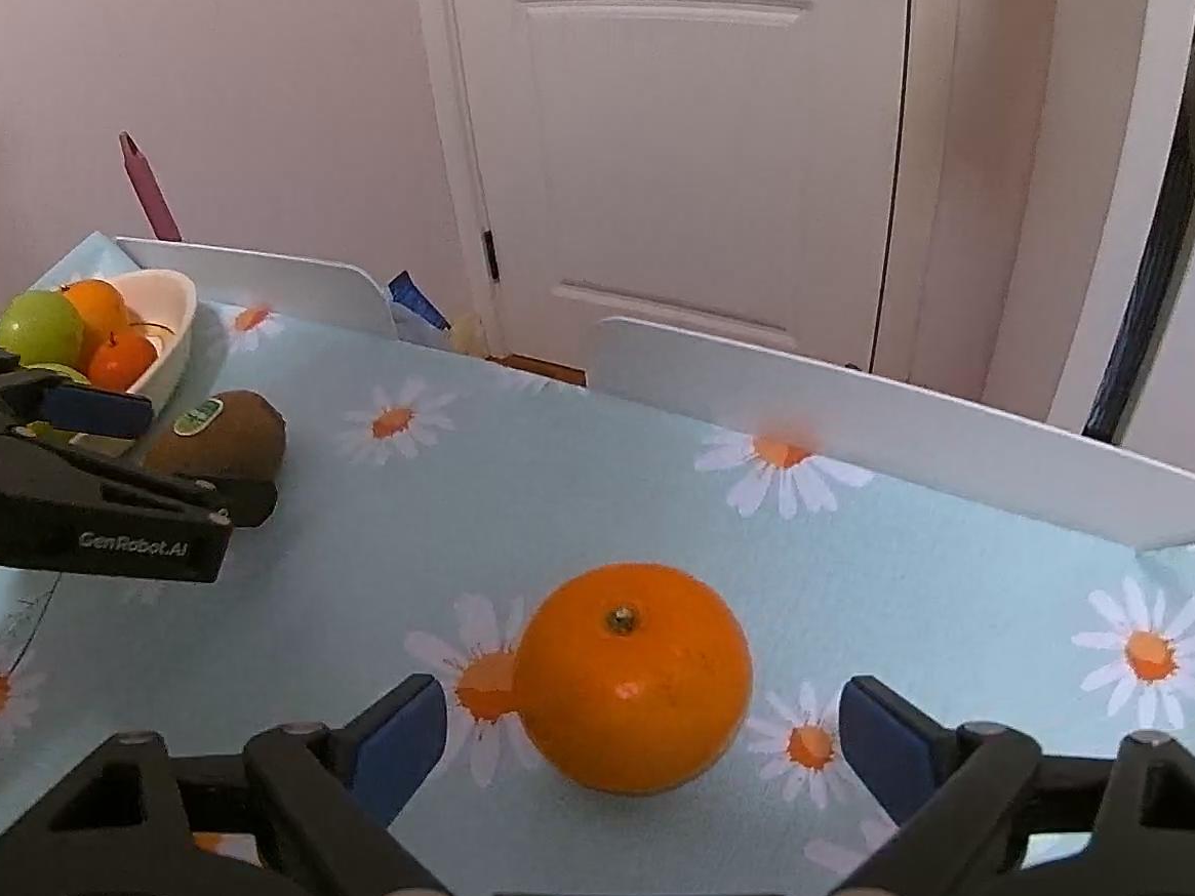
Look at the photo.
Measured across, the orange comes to 5.7 cm.
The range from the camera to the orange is 16.6 cm.
